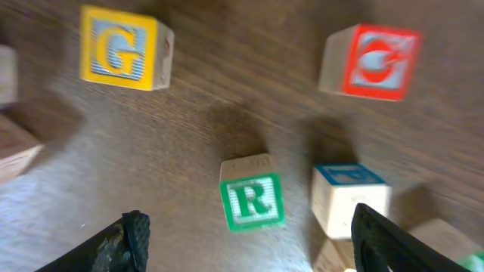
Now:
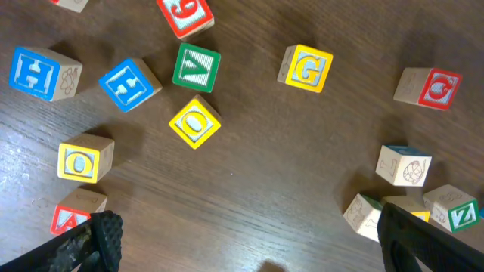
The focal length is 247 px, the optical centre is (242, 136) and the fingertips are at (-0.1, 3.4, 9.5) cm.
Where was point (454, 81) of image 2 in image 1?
[406, 46]
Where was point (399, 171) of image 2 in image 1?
[333, 214]
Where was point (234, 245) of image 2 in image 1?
out of view
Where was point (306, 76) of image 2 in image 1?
[118, 64]
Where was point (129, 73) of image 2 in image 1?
out of view
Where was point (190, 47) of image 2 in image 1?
out of view
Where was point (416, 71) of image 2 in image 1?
[340, 37]
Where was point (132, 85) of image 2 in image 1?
out of view
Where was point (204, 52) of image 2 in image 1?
out of view
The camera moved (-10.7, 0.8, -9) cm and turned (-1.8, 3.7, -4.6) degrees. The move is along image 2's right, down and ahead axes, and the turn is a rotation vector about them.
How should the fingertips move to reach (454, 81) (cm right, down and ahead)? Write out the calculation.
Match in image 1: (406, 46)
Lens distortion: small
Corrected for the turn = (406, 46) rotated by (1.8, -3.7, 4.6) degrees = (392, 53)
Parallax in x = 392 - 454 = -62 px
Pixels from centre = 392 - 242 = 150 px
Depth = (focal length · move right - pixels from centre · move ahead) / parallax = (247 · (-10.7) - 150 · (-9)) / (-62) = (-2642.9 - (-1350)) / (-62) = -1292.9 / (-62) = 20.9 cm
Right of the camera ≈ 18.2 cm
Down from the camera ≈ -4.7 cm
From the fingertips = (right, down, depth) - fingertips = (18.2, -4.7, 20.9) - (-0.1, 3.4, 9.5) = (18.3, -8.1, 11.4) cm
If I closed now, would that point be between the fingertips? no
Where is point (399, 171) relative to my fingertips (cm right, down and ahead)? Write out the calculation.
Match in image 1: (333, 214)
Lens distortion: small
Corrected for the turn = (333, 214) rotated by (1.8, -3.7, 4.6) degrees = (309, 210)
Parallax in x = 309 - 399 = -90 px
Pixels from centre = 309 - 242 = 67 px
Depth = (focal length · move right - pixels from centre · move ahead) / parallax = (247 · (-10.7) - 67 · (-9)) / (-90) = (-2642.9 - (-603)) / (-90) = -2039.9 / (-90) = 22.7 cm
Right of the camera ≈ 14.6 cm
Down from the camera ≈ 3.3 cm
From the fingertips = (right, down, depth) - fingertips = (14.6, 3.3, 22.7) - (-0.1, 3.4, 9.5) = (14.7, -0.1, 13.2) cm
If I closed now, would that point be between the fingertips? no
